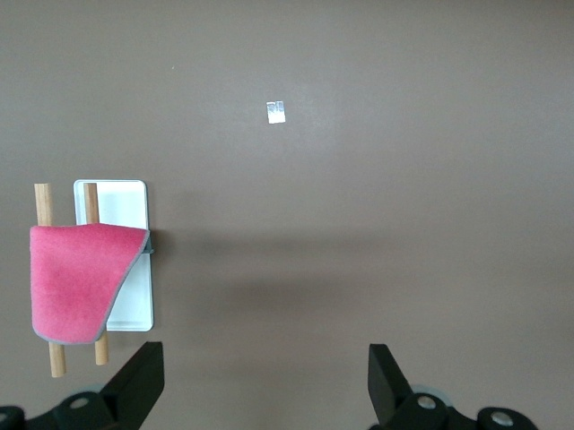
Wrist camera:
Question: Do you have the small white tag in sight? Reply YES or NO.
Answer: YES.

Question: How far is the surface at (341, 282) from me, looking through this camera? A rough figure will do.
Answer: Approximately 56 cm.

Question: dist the surface at (378, 229) to the surface at (365, 333)? A rough figure will do.
Answer: Approximately 17 cm.

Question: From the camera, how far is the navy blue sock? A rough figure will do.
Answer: I can't see the navy blue sock here.

Question: What's the depth to the tray? A rough figure will do.
Answer: Approximately 55 cm.

